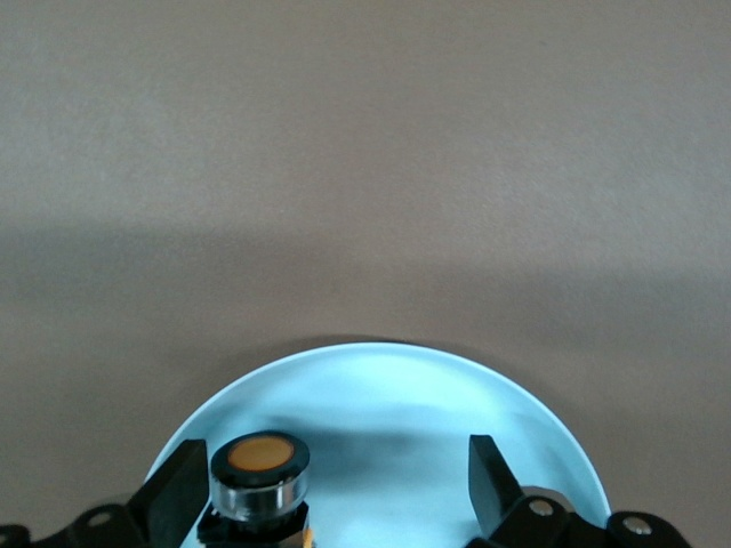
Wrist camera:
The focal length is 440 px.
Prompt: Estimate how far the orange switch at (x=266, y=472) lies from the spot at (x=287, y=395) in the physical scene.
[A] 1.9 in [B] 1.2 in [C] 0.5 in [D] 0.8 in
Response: B

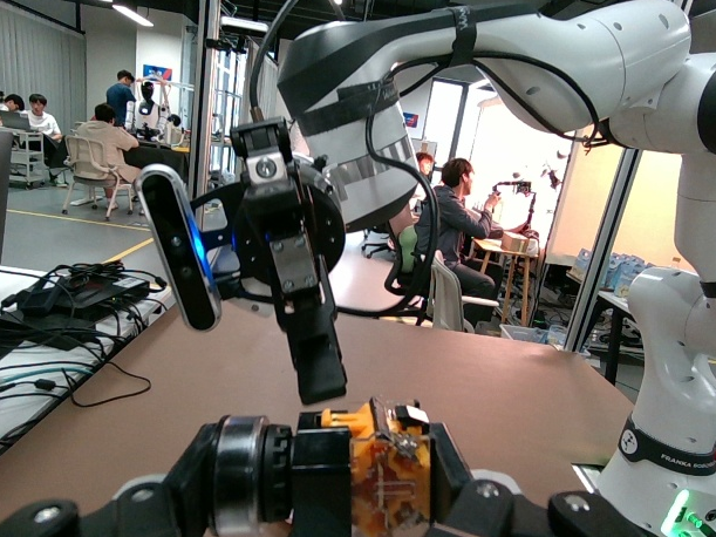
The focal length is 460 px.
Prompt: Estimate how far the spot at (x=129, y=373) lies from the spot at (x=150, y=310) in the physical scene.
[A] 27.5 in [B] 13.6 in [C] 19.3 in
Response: B

